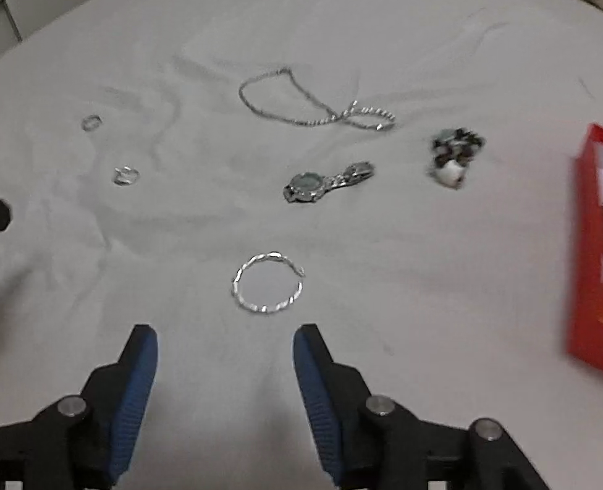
depth to pixel (37, 25) ... 1.084 m
deeper object, pixel (246, 199) vs pixel (529, 141) ... pixel (529, 141)
pixel (374, 235) camera range ... 0.224 m
distance camera to pixel (16, 14) ... 0.960 m
pixel (26, 340) depth ... 0.176 m
pixel (365, 113) depth estimate ... 0.302 m
real distance pixel (365, 113) to pixel (37, 25) ... 1.565 m
